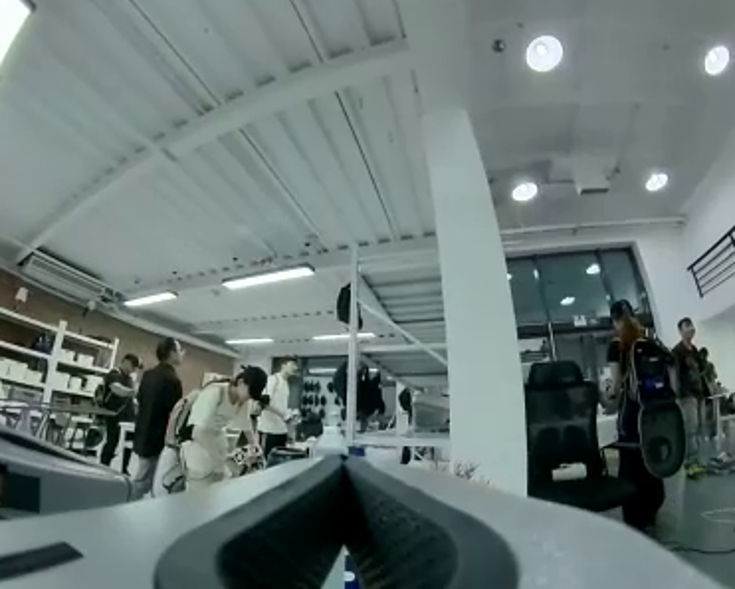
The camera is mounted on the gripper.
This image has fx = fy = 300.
Tell which is farther away: pixel (x=286, y=112) or pixel (x=504, y=346). pixel (x=286, y=112)
Tell which is farther away: pixel (x=82, y=189) or pixel (x=90, y=270). pixel (x=90, y=270)
Tell which is farther away: pixel (x=268, y=328) or pixel (x=209, y=48). pixel (x=268, y=328)
Could you check if pixel (x=347, y=393) is closer to the camera than 0.66 meters? no
What is the distance between pixel (x=504, y=346) and pixel (x=286, y=112), measured point to point? 1.90 meters
